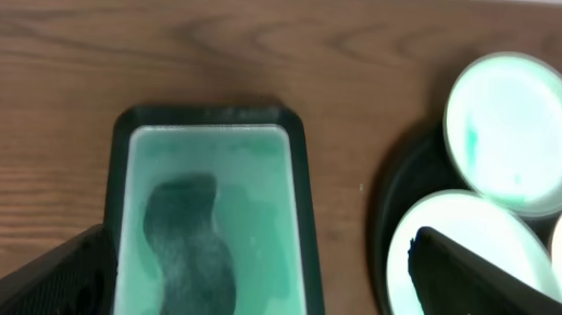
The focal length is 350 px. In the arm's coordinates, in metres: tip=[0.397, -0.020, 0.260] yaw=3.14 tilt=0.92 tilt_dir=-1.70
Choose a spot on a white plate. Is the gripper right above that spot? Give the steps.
White plate: at (517, 129)
Going straight down, the gripper lands at: (217, 277)
Offset right in the image ≈ 0.347 m
Offset up in the image ≈ 0.164 m
Image right, in the arm's axes = (cos(yaw), sin(yaw)) = (cos(3.14), sin(3.14)) = (-1.000, 0.002)
Image up, in the arm's axes = (-sin(yaw), cos(yaw)) = (-0.002, -1.000)
Move = offset right × image right + offset up × image up = 0.347 × (-1.000, 0.002) + 0.164 × (-0.002, -1.000) = (-0.347, -0.163) m
Target = tip + move = (0.397, -0.020) + (-0.347, -0.163) = (0.050, -0.183) m
Distance to move = √((-0.347)² + (-0.163)²) = 0.383 m
Lined up (within 0.02 m)? 0.383 ≥ 0.02, so no
